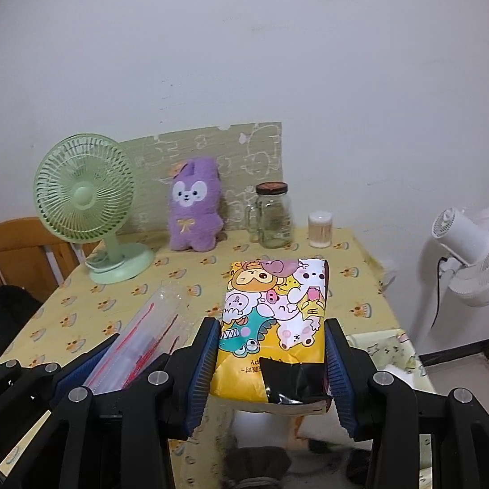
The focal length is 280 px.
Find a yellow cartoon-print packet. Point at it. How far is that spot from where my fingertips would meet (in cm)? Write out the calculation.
Where the fingertips would meet: at (272, 332), depth ~ 12.9 cm
Yellow cartoon-print packet: at (271, 355), depth ~ 10.4 cm
Ahead = object depth - fingertip depth = 10.4 - 12.9 = -2.5 cm
Right of the fingertips ~ -0.1 cm
Down from the fingertips ~ 0.2 cm
Distance = sqrt(ahead**2 + right**2 + down**2) = sqrt((-2.5)**2 + (-0.1)**2 + 0.2**2) = 2.5 cm
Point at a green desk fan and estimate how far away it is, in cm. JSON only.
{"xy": [84, 183], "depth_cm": 40.0}
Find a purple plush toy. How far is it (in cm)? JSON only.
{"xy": [194, 220], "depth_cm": 61.6}
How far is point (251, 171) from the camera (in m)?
0.677
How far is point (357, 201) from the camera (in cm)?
71.0
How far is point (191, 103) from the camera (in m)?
0.588
